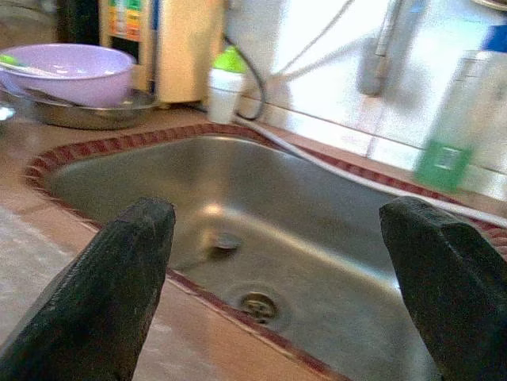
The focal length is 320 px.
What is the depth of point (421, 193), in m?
0.414
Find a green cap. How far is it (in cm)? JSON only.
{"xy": [230, 61], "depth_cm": 48.1}
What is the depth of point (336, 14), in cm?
48.3
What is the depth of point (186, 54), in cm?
49.1
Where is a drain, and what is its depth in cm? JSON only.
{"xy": [256, 305], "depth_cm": 40.2}
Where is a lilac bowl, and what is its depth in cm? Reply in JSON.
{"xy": [87, 89], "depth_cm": 34.8}
